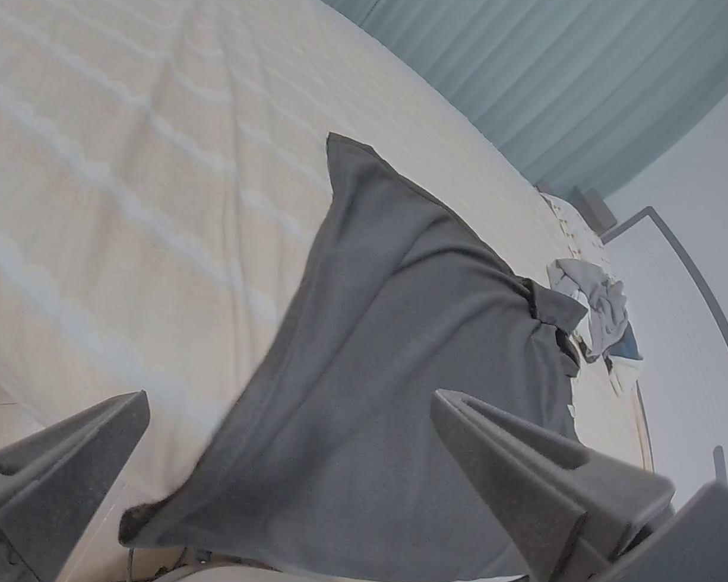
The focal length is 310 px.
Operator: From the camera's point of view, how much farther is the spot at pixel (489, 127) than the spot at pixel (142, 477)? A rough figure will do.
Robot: 1404mm
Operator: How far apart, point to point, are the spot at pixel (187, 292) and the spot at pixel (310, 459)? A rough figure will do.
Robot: 116mm
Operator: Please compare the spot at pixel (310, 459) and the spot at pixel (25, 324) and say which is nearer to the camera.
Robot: The spot at pixel (25, 324)
